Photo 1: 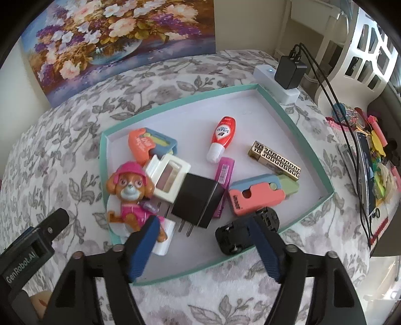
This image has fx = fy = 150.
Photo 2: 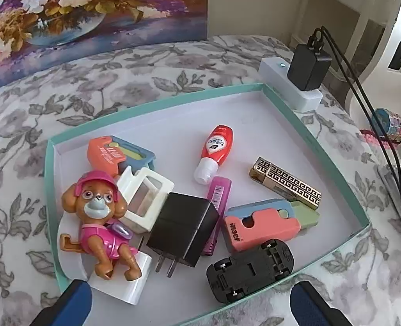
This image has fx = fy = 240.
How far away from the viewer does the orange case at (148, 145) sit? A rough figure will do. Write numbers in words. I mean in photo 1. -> one hundred ninety-one millimetres
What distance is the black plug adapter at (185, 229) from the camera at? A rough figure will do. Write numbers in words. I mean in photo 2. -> one hundred seventy-nine millimetres
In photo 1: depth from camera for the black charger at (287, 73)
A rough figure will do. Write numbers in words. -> two hundred ten millimetres
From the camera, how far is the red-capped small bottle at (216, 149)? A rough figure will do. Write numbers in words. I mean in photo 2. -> two hundred fifty-one millimetres
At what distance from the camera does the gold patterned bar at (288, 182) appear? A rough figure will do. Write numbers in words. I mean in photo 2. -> two hundred thirty-eight millimetres
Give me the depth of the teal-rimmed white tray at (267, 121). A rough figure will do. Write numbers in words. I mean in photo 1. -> two hundred forty-one millimetres
